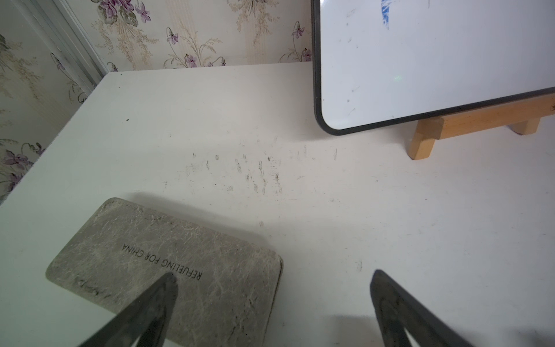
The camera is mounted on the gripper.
Along where the gripper points, the separation between its tips and the white board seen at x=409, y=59 is 12.9 centimetres.
To center the white board on the tool axis, the gripper moves 11.8 centimetres to the right and 9.3 centimetres up.
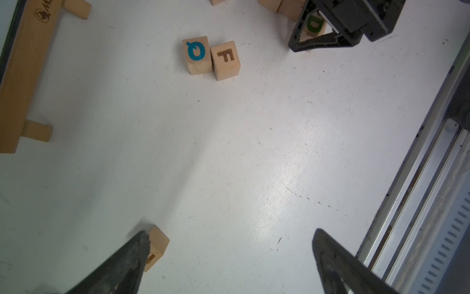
Along where the gripper points, the separation between its tips and the wooden stand seen at x=36, y=27 is 12.8 centimetres.
To center the wooden stand seen at x=36, y=27 on the tool axis, the gripper moves 19.0 centimetres to the left and 11.2 centimetres up.
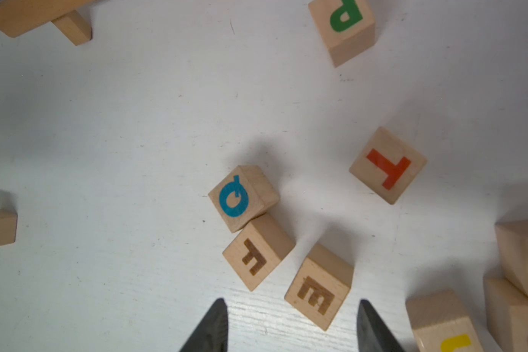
Along where the gripper points, the separation between its tips and the wooden block seen at x=344, y=19 is 10.1 centimetres.
To center the wooden block seen at x=344, y=19 on the tool axis, the gripper moves 2.8 centimetres to the right and 9.3 centimetres up.
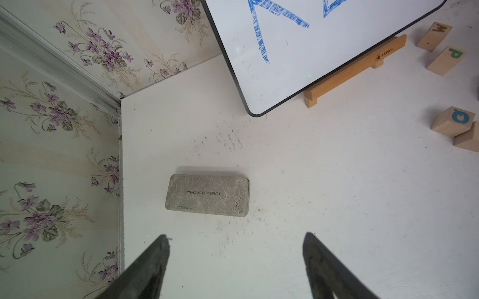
Along where the gripper points, the separation between its tips and the white board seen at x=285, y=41 is 23.9 centimetres.
To center the white board on the tool axis, the gripper moves 7.6 centimetres to the right and 10.7 centimetres up.
